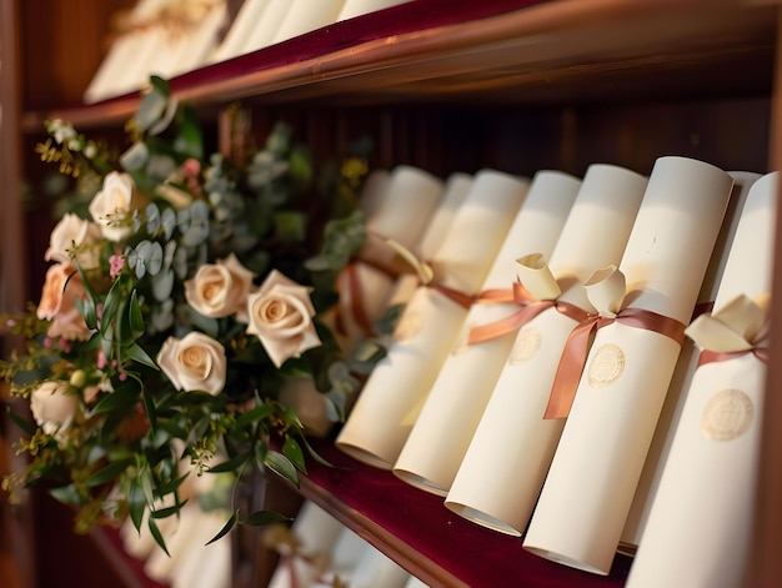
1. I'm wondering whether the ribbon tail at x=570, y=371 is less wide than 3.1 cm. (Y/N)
Y.
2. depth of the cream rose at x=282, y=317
88.5 cm.
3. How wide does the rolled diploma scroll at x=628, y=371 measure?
5.0 cm.
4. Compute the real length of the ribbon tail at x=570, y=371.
7.0 cm.
